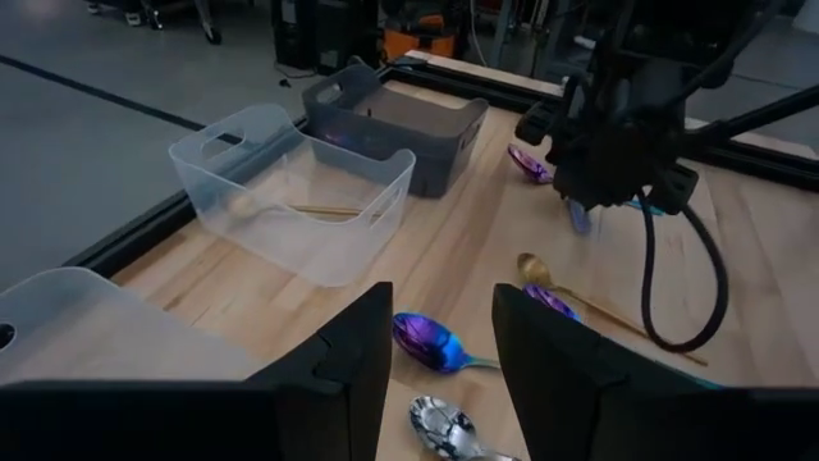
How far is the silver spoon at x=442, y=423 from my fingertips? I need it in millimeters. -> 189 mm
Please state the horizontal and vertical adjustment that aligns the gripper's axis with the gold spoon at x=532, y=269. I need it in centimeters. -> 10.1 cm to the right, 10.6 cm down
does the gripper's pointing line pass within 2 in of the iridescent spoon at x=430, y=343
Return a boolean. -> False
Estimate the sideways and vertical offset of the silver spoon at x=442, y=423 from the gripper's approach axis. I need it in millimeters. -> 9 mm to the right, 151 mm down
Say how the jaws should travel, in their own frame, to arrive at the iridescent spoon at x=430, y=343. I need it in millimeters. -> 3 mm to the right, 124 mm down, 163 mm forward
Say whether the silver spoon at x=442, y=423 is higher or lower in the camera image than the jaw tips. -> Lower
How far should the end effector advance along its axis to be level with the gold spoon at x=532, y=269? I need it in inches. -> 10.0 in
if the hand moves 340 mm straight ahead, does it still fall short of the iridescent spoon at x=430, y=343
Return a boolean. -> False
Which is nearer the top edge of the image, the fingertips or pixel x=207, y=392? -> The fingertips
